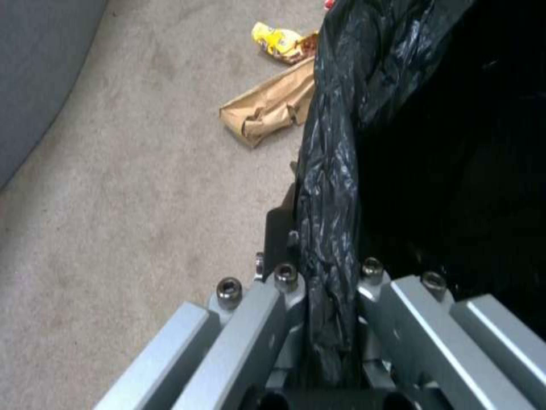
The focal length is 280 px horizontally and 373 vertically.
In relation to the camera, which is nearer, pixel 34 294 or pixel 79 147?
pixel 34 294

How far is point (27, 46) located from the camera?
0.523 meters

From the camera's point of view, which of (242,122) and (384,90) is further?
(242,122)

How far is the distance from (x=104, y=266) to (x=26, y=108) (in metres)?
0.312

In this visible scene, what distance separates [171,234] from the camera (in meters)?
0.457

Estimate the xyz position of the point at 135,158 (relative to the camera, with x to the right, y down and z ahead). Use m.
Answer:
(-0.261, -0.074, 0.532)

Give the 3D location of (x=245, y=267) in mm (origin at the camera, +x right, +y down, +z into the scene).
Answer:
(-39, 63, 414)

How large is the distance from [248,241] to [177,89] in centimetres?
32.4

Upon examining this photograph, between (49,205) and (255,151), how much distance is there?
38.8cm

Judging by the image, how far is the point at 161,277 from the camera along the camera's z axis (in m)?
0.430

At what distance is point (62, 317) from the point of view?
0.423m

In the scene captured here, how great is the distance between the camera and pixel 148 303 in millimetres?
415

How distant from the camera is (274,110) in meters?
0.481

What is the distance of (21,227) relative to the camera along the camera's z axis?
1.635ft

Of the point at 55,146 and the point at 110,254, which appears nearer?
the point at 110,254

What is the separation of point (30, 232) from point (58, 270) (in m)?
0.096

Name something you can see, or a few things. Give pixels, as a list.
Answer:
- black liner [335,171]

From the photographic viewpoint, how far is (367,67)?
135 millimetres
